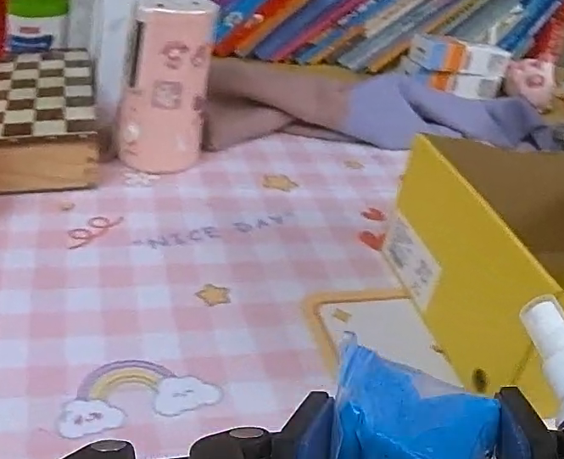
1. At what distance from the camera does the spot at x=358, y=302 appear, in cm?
50.2
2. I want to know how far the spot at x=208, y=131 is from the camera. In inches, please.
26.9
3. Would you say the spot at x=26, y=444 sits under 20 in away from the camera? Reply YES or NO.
YES
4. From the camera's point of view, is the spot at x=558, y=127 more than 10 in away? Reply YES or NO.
YES
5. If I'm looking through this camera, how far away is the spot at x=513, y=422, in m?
0.117
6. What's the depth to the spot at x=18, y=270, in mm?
469
